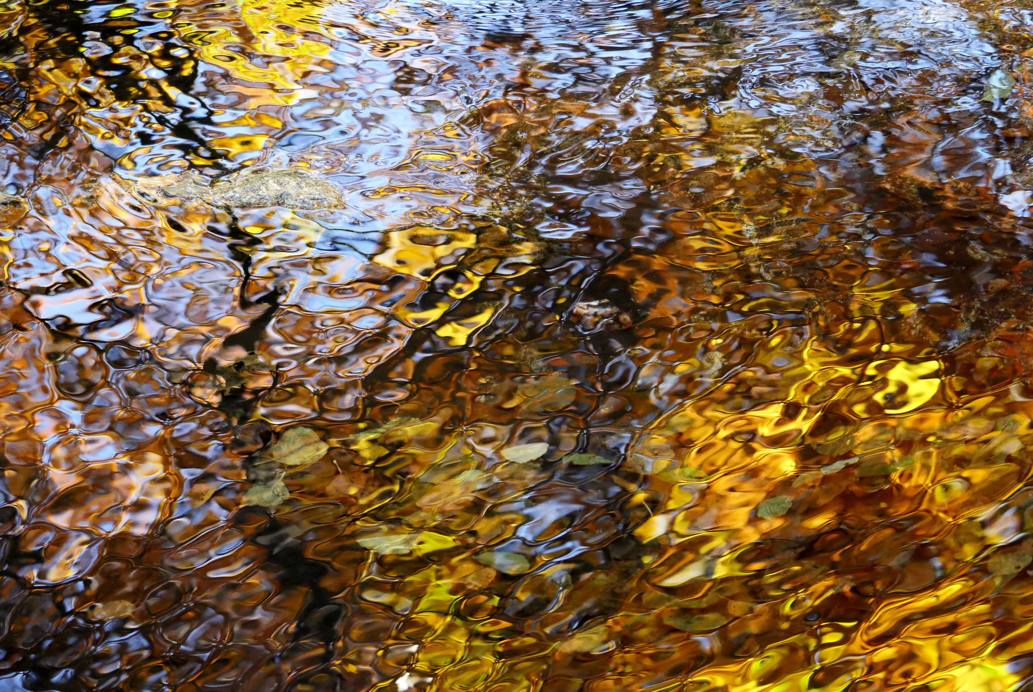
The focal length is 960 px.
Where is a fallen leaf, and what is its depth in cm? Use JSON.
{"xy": [695, 622], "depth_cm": 79.3}
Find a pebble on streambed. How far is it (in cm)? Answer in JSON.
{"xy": [250, 191], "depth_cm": 108.6}
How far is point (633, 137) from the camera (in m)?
1.154
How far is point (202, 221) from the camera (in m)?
1.054
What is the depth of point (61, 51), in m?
1.271
